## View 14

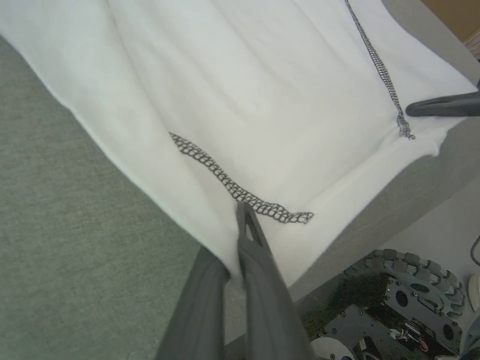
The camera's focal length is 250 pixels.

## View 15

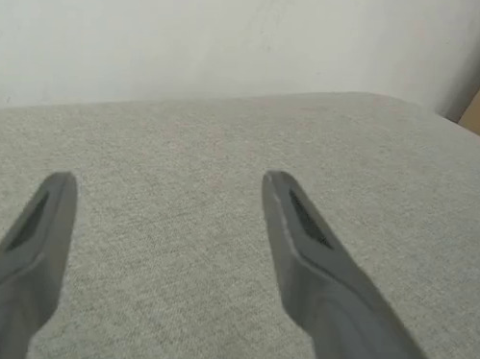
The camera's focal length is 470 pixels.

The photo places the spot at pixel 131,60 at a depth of 0.488m.
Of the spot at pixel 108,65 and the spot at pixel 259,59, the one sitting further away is the spot at pixel 259,59.
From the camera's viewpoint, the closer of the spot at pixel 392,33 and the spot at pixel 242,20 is the spot at pixel 242,20.
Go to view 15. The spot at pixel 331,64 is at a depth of 0.710m.
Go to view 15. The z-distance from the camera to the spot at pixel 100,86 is 0.484m.
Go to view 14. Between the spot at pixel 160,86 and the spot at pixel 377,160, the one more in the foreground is the spot at pixel 160,86.
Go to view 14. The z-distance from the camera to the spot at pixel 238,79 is 0.175m.
